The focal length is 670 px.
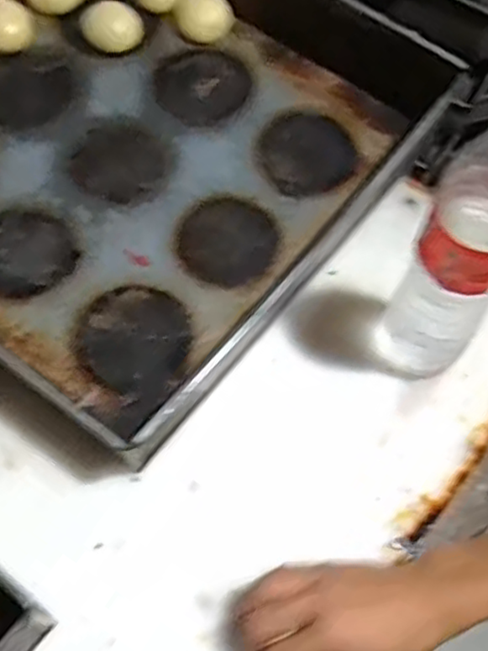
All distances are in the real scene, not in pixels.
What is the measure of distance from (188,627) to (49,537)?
4.49 inches

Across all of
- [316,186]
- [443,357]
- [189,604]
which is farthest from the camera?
[316,186]

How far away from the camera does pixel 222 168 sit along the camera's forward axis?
1.971 ft

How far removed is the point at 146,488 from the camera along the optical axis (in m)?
0.466

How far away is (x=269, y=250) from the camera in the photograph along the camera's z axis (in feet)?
1.838

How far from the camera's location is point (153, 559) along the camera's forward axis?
44.3 cm

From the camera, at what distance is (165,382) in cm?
50.6

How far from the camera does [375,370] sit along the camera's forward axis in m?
0.518

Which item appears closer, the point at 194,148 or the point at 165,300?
the point at 165,300

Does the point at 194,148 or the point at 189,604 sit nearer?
the point at 189,604

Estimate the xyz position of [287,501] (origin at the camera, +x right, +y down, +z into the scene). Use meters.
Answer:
(0.031, 0.129, 0.471)

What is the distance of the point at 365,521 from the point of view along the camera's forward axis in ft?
1.516

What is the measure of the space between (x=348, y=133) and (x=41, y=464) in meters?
0.388

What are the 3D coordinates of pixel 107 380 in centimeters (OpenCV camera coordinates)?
(-10.3, 4.4, 50.8)

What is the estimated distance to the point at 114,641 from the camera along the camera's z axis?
42.2 cm

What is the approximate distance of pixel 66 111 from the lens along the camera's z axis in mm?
628

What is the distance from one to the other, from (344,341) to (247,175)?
17.2 cm

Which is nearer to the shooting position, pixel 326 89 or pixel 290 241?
pixel 290 241

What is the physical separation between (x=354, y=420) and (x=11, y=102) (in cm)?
41.2

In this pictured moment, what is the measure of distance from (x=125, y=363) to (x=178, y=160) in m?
0.195

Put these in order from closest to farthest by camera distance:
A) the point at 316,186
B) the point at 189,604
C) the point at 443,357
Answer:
the point at 189,604 → the point at 443,357 → the point at 316,186

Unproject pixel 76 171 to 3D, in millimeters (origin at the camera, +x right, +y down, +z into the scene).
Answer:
(-143, -126, 603)

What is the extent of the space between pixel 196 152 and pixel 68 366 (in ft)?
0.740
